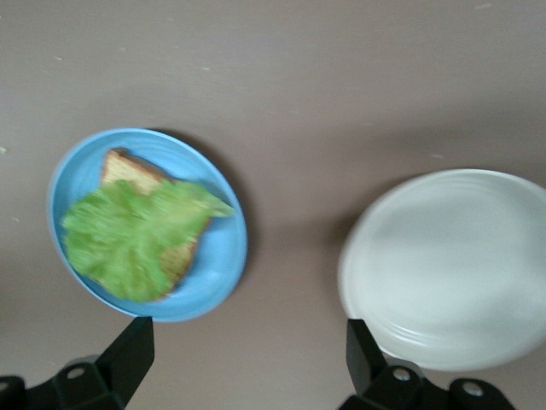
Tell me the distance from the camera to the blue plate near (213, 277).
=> 336mm
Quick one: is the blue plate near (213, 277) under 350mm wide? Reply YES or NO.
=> YES
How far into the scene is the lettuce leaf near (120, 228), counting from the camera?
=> 299mm
